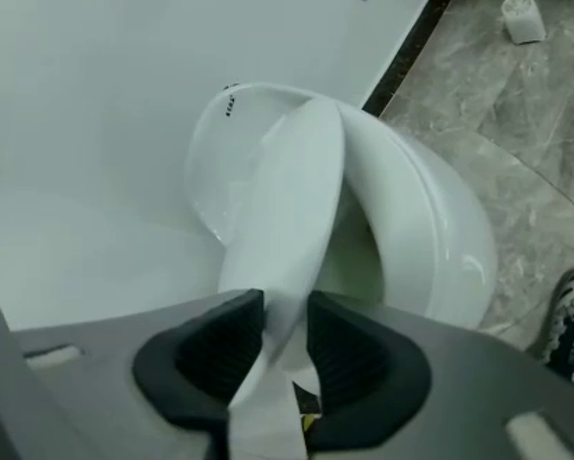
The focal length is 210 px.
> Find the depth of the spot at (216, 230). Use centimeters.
Approx. 54 cm.
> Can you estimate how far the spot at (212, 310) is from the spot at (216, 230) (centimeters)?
Approx. 48 cm.
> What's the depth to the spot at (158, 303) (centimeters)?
Approx. 78 cm.
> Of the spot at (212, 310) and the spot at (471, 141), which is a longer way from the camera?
The spot at (471, 141).
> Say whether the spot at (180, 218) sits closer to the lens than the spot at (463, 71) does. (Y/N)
N.
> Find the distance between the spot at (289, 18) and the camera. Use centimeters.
Approx. 45 cm.
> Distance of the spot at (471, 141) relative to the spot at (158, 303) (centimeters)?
Approx. 120 cm.
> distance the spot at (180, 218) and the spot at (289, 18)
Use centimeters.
Approx. 96 cm.
